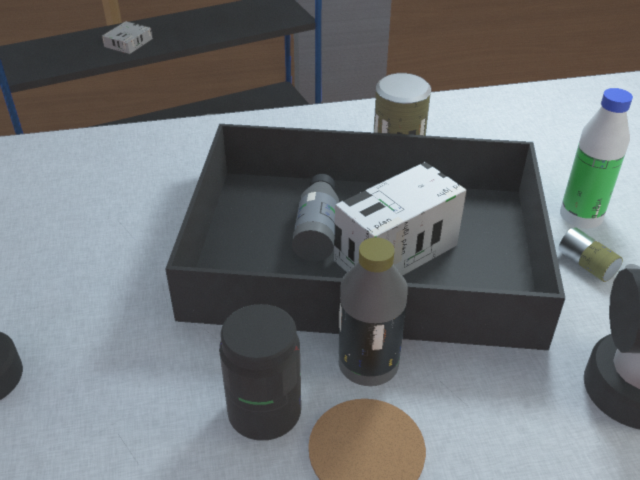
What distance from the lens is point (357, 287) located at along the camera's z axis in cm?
63.9

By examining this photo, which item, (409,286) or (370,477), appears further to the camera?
(409,286)

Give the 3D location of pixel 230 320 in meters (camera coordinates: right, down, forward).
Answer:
(-0.074, 0.067, 0.615)

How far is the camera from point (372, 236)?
743mm

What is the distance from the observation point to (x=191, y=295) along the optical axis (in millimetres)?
738

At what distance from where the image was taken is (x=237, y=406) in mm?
631

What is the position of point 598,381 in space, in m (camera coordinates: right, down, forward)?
(0.252, 0.128, 0.672)

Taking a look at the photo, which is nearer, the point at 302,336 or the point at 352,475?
the point at 352,475

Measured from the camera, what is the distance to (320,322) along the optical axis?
746mm

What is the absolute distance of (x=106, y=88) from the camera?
2573mm

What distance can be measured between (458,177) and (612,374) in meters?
0.333

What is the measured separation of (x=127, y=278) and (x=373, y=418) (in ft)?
1.045

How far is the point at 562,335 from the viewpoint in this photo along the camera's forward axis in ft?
2.475

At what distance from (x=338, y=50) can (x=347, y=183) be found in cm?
148.8

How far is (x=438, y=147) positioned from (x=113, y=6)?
1994 mm

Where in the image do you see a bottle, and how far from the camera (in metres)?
(316, 220), 0.813 metres

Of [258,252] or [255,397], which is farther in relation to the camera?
[258,252]

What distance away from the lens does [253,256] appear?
0.837 meters
